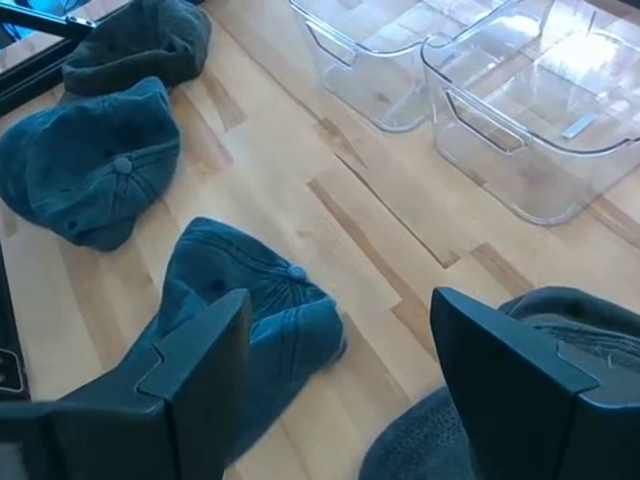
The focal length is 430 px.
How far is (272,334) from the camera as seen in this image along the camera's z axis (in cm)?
29.3

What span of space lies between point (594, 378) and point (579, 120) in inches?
16.58

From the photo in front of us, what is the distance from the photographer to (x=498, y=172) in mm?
400

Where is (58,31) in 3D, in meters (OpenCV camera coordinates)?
(-0.356, -0.283, 0.576)

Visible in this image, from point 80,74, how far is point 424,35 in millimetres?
415

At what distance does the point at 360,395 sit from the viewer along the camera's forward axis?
0.326 metres

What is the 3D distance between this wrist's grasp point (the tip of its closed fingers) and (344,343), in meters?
0.245

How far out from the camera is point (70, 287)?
43.1 centimetres

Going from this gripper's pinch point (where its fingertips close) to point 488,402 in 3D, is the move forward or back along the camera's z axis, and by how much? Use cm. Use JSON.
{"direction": "back", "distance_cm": 2.7}

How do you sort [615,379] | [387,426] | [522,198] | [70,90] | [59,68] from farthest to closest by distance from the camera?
[59,68], [70,90], [522,198], [387,426], [615,379]

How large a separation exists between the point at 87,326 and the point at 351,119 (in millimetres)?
337

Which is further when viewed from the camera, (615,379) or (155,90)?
(155,90)

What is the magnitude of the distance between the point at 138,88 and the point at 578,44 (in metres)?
0.469

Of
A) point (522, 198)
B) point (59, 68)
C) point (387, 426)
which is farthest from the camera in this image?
point (59, 68)

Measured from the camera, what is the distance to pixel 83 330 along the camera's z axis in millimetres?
402

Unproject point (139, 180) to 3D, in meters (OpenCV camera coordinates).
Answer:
(-0.181, -0.059, 0.430)

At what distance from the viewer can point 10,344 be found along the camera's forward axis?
0.407 meters

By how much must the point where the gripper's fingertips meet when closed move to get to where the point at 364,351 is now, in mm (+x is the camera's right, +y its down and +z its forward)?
(27, 69, 233)

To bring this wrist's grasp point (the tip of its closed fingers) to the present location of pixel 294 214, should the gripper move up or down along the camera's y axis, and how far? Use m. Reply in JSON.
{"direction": "up", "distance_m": 0.044}

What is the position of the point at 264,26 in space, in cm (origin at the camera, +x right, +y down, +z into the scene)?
(-7.6, -29.2, 58.9)

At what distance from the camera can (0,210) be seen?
1.674 feet

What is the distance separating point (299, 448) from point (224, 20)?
1.862 ft

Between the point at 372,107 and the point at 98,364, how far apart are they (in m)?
0.372

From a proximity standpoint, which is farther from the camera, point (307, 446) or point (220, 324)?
point (307, 446)

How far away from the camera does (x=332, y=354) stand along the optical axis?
1.027 feet

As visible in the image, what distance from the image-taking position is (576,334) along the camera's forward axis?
0.809 feet
